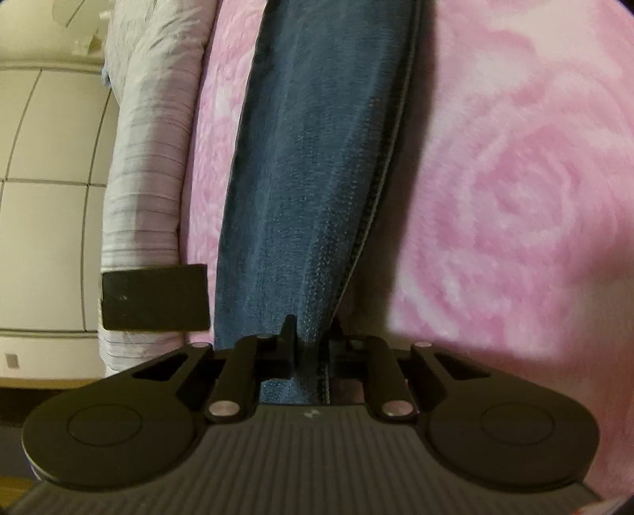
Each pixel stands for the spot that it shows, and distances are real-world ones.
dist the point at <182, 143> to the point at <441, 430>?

Around 473 millimetres.

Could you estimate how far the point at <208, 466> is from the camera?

Around 45 millimetres.

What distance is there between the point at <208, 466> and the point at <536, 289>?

Around 105 millimetres.

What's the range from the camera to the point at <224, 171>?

Around 292 millimetres.

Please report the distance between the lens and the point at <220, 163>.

Around 302 millimetres.

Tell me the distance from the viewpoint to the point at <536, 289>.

Around 79 millimetres.

